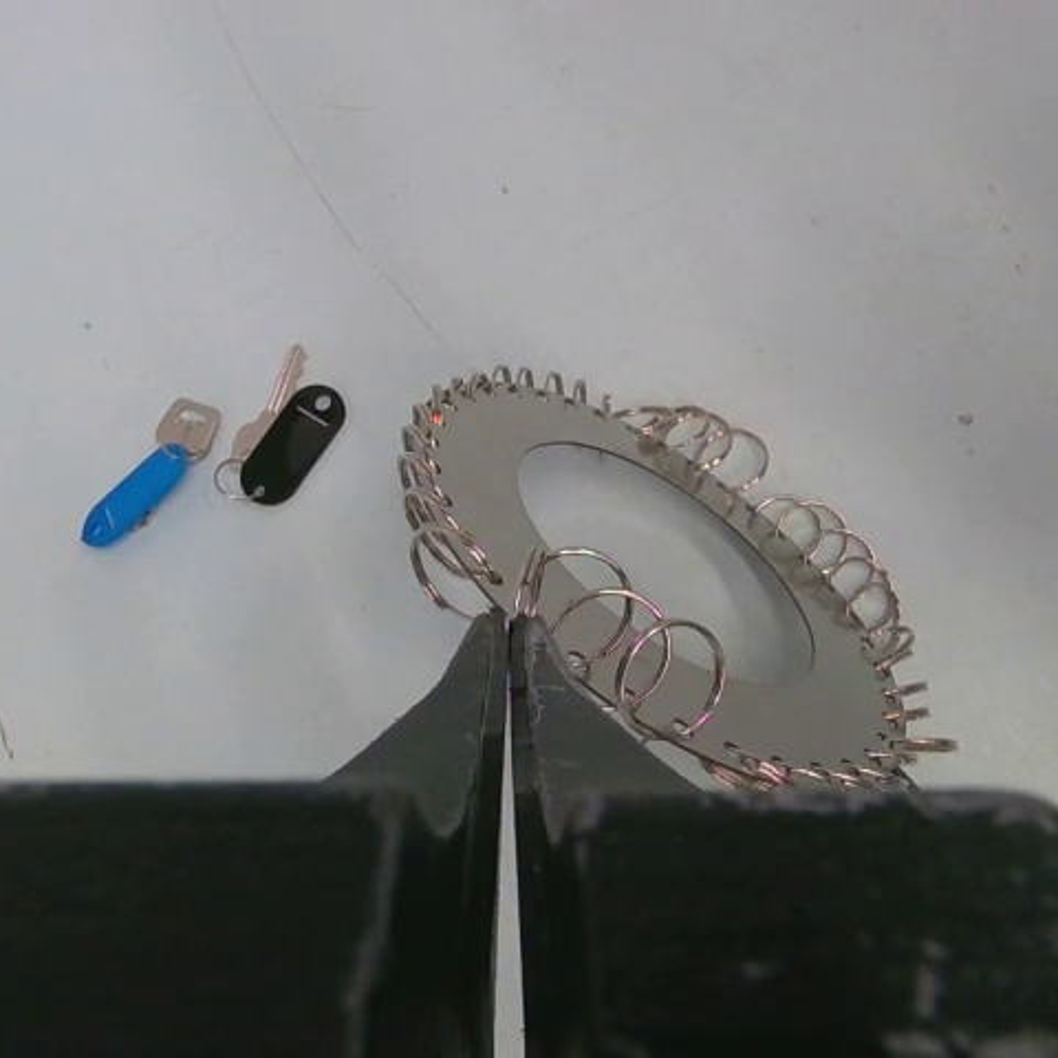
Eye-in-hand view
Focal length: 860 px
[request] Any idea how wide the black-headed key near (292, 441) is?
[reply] 2.1cm
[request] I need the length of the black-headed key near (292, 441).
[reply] 4.9cm
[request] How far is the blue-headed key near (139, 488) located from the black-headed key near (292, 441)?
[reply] 5.7cm
